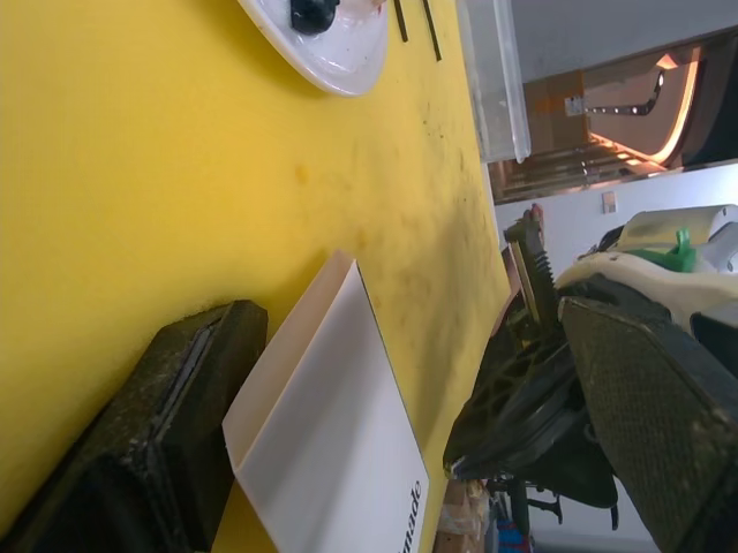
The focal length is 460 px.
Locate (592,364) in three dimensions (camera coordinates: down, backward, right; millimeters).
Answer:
(17, -89, 43)

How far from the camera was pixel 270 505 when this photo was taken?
71 mm

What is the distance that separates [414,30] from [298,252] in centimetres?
19.8

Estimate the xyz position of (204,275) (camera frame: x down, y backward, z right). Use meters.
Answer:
(0.000, -0.085, -0.032)

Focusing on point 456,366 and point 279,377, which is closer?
point 279,377

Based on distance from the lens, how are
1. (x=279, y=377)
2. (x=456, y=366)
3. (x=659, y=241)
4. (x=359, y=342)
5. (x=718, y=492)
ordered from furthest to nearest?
1. (x=456, y=366)
2. (x=659, y=241)
3. (x=359, y=342)
4. (x=279, y=377)
5. (x=718, y=492)

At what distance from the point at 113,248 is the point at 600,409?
0.09 meters

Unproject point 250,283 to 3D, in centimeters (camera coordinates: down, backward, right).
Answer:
(0.1, -9.6, -2.6)

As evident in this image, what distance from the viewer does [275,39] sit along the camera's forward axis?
9.0 centimetres

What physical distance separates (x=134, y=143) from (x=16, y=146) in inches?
0.71

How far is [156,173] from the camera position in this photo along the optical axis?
0.08 m

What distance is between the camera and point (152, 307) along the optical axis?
0.245 feet

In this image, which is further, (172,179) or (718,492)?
(172,179)

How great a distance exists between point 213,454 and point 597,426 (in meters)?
0.07

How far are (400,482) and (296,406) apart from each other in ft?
0.21

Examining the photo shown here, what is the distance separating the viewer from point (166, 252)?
3.08 inches

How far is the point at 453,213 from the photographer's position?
0.29 m

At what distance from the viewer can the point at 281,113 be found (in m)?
0.11

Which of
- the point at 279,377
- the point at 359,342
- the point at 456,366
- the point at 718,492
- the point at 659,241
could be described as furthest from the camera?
the point at 456,366

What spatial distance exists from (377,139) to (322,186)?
57mm

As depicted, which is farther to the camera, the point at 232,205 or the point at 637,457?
the point at 232,205

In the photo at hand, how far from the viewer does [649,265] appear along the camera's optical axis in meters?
0.16

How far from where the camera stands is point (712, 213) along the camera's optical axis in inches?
7.64
